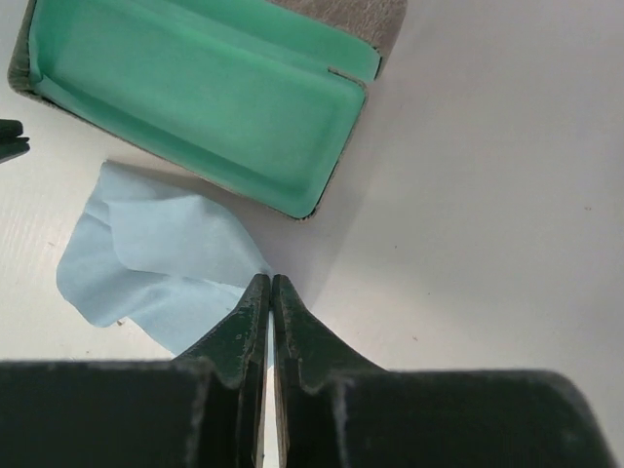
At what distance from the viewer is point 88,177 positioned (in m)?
0.21

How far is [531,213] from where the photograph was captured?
0.20 m

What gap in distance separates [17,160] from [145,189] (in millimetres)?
76

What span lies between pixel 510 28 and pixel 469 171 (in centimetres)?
6.2

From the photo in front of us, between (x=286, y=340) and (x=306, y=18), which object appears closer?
(x=286, y=340)

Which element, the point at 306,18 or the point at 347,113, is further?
the point at 347,113

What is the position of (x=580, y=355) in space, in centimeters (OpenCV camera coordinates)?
(12.5, 5.7, 20.5)

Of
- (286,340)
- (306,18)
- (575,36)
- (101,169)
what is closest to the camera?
(286,340)

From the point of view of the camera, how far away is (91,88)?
0.653 feet

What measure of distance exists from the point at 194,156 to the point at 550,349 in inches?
7.54

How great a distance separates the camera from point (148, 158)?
20.5 cm

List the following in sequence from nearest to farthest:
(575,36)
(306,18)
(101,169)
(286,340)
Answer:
(286,340) → (306,18) → (575,36) → (101,169)

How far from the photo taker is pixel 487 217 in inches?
7.83

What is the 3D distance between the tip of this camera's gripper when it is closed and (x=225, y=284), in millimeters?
64

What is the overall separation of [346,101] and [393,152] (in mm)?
32

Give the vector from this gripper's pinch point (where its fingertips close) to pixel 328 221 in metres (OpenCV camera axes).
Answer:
(0.022, -0.023, 0.055)

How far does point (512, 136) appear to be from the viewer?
193 mm

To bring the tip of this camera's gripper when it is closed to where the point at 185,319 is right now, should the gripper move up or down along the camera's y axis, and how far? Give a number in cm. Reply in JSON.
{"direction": "down", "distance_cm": 2.7}

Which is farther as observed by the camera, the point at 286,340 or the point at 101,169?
the point at 101,169

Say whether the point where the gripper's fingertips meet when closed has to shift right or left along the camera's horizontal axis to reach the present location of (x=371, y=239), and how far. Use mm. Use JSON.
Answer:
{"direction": "right", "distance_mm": 43}

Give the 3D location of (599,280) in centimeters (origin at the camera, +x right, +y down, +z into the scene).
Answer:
(12.9, 2.1, 20.0)

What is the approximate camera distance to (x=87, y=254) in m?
0.21

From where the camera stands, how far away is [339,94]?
0.19 meters

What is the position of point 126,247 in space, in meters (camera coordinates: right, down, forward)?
(-0.096, 0.007, 0.209)

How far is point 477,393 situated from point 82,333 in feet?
0.79

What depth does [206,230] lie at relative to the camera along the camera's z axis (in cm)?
19.9

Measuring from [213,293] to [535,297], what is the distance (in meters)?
0.15
